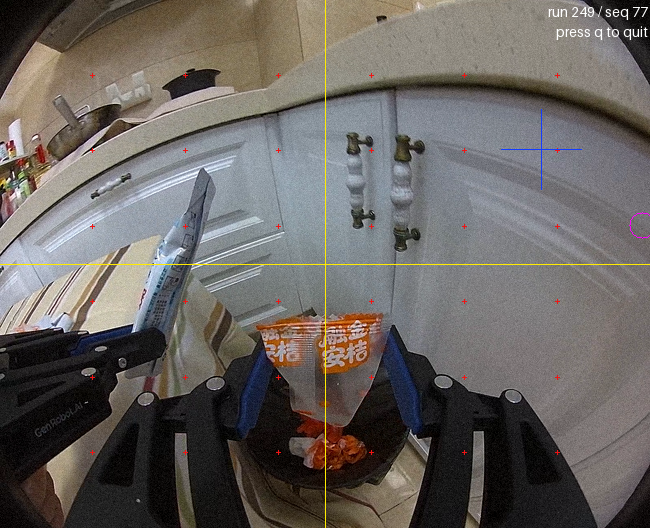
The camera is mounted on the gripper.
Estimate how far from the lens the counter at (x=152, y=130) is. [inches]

14.4 inches

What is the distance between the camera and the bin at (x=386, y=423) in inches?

13.1 inches

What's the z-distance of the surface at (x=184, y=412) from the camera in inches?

2.5 inches

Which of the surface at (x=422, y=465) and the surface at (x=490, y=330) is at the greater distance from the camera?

the surface at (x=422, y=465)

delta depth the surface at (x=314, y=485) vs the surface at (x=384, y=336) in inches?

5.4 inches

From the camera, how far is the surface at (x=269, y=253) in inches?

27.1 inches

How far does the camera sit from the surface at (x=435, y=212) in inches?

8.6 inches

